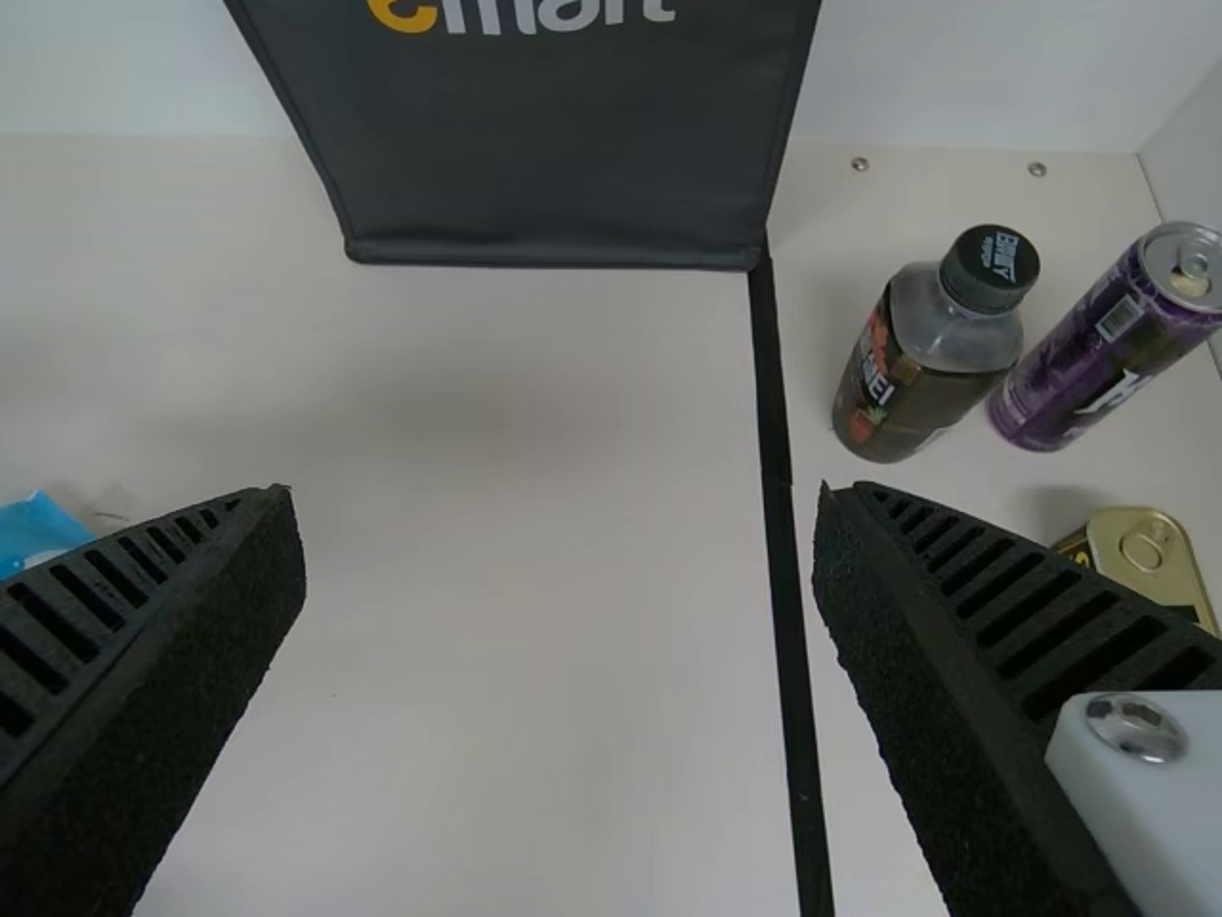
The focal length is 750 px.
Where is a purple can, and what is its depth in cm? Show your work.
Position in the image: (1108, 354)
Endpoints: (1078, 301), (1153, 376)
Size in pixels = √((1153 − 1078)² + (376 − 301)²) = 106 px
Real size ≈ 5.5 cm
Distance = focal length × real size ÷ size in pixels = 750 × 5.5 ÷ 106 = 38.9 cm
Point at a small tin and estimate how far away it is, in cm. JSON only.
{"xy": [1148, 554], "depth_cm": 41.1}
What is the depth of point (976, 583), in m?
0.085
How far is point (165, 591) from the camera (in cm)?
8.4
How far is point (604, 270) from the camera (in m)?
0.544
